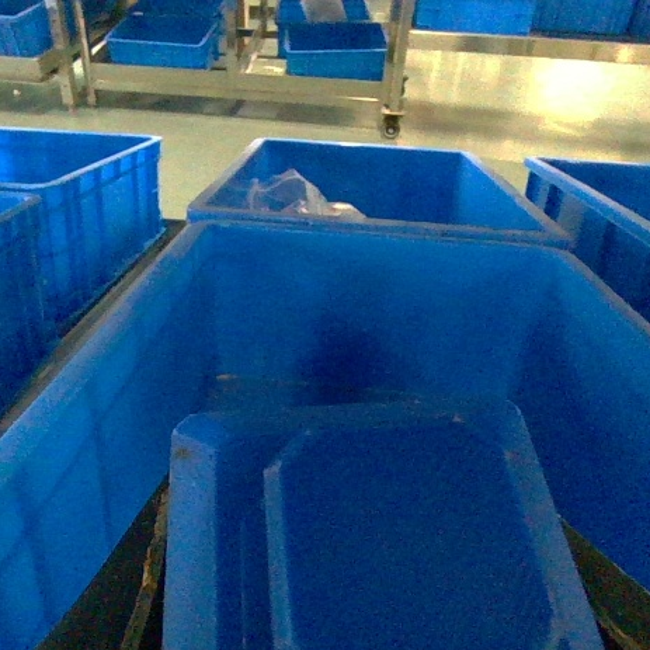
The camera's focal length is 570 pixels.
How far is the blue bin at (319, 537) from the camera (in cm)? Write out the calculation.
Real size: about 4.6 cm
Edge pixels: (169, 537), (563, 537)
Size in the image = 563 - 169 = 394 px
Depth = focal length * real size / size in the image = 570 * 4.6 / 394 = 6.7 cm
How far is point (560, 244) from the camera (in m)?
0.489
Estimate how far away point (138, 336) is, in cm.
32.6
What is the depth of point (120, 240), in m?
0.805
